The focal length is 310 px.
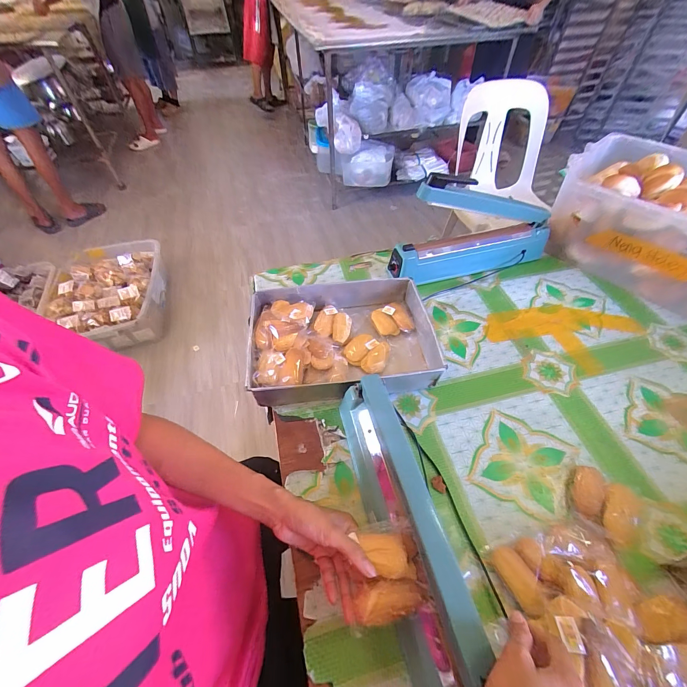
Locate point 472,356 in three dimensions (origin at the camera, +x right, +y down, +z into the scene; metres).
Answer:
(0.263, 0.026, 0.635)

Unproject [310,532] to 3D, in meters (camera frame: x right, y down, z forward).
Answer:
(-0.038, 0.217, 0.355)

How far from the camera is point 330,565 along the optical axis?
0.373 metres

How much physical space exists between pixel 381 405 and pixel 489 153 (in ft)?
4.698

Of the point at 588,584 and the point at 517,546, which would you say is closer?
the point at 588,584

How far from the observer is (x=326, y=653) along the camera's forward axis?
0.363 metres

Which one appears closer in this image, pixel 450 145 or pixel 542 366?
pixel 542 366

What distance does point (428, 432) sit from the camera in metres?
0.538

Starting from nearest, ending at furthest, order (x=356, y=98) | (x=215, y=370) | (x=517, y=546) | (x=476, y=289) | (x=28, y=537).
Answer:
(x=28, y=537) < (x=517, y=546) < (x=476, y=289) < (x=215, y=370) < (x=356, y=98)

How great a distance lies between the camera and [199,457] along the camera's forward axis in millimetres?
381

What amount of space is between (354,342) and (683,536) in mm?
575

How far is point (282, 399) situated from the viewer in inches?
21.59

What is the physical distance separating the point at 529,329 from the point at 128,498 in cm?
72.7

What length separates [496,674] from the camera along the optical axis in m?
0.252

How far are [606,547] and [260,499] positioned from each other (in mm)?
457

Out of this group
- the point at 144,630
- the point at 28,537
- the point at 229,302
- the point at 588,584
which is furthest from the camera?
the point at 229,302

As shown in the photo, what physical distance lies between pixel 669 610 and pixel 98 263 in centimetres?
219.9

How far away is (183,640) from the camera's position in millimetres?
246

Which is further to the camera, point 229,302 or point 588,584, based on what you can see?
point 229,302

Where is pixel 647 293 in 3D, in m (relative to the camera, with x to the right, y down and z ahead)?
(0.703, -0.115, 0.717)

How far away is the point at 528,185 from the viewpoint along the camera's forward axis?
1.465 meters

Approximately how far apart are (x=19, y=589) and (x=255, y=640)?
1.123 feet

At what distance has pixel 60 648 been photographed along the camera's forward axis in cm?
15.9
